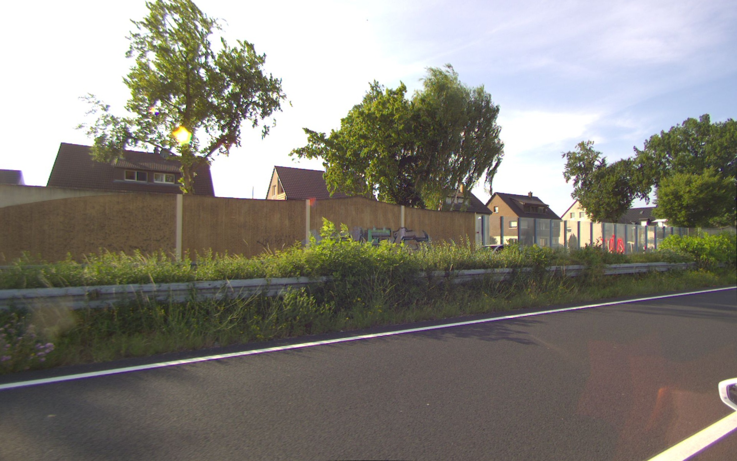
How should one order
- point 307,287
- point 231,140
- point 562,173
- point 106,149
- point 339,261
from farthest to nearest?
point 562,173 → point 106,149 → point 231,140 → point 339,261 → point 307,287

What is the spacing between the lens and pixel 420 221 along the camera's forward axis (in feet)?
77.3

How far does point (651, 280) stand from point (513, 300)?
6.59 m

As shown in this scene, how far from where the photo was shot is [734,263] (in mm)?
16507

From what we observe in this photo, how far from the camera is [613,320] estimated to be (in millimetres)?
6725

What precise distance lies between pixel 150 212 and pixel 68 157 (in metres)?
25.0

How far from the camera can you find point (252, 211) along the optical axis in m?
18.3

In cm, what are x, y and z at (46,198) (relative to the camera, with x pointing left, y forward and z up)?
(1241, 1442, 126)

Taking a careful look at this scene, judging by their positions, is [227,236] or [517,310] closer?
[517,310]

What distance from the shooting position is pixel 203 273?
19.4 ft

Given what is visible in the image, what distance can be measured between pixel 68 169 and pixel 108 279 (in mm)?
35360

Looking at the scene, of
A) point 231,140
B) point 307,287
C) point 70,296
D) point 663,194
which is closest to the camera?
point 70,296

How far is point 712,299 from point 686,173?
192ft

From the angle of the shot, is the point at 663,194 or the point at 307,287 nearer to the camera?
the point at 307,287

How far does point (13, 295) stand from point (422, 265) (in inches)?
255

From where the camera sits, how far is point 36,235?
14.3 metres

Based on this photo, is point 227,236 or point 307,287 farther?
point 227,236

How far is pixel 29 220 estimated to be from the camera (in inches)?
559

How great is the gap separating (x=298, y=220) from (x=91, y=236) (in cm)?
872

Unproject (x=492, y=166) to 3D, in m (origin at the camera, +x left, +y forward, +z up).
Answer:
(-9.64, 30.10, 5.07)

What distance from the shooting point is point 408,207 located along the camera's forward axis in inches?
910

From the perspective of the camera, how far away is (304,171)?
46.0 meters

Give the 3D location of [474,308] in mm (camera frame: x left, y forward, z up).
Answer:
(-2065, 7580, -1445)
